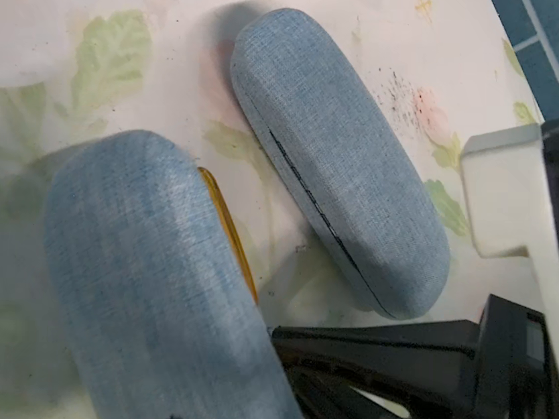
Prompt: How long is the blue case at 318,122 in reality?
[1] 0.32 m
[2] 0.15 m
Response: 2

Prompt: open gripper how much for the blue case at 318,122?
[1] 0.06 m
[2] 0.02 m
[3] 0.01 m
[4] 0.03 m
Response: 1

